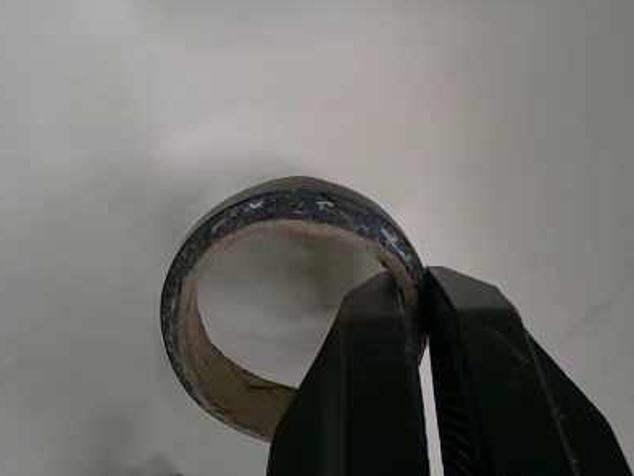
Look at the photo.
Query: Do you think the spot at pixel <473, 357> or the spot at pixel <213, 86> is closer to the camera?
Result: The closer one is the spot at pixel <473, 357>.
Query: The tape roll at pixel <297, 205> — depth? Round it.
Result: About 9cm from the camera.
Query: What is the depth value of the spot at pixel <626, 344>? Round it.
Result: About 12cm from the camera.
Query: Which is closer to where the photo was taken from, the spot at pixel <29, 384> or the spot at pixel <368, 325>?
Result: The closer one is the spot at pixel <368, 325>.
